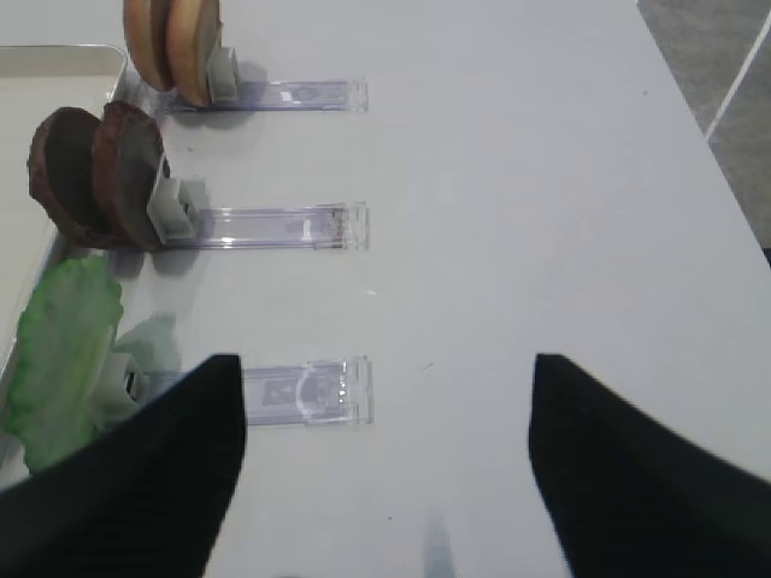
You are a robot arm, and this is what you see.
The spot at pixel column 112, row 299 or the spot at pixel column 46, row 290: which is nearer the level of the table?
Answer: The one that's lower is the spot at pixel column 112, row 299.
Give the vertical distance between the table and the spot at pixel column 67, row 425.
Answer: Relative to the table, the height of the spot at pixel column 67, row 425 is 4.8 centimeters.
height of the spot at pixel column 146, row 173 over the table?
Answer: Relative to the table, the height of the spot at pixel column 146, row 173 is 5.3 centimeters.
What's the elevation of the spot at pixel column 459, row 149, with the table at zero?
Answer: Measured up from the table, the spot at pixel column 459, row 149 is at 0.0 centimeters.
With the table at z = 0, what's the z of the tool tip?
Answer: The fingertips are 20.4 centimeters off the table.
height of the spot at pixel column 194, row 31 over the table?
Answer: Measured up from the table, the spot at pixel column 194, row 31 is at 8.0 centimeters.
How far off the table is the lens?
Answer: The lens's height over the table is 31.8 centimeters.
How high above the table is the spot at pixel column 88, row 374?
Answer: Measured up from the table, the spot at pixel column 88, row 374 is at 4.6 centimeters.
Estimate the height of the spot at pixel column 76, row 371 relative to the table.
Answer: Measured up from the table, the spot at pixel column 76, row 371 is at 5.6 centimeters.
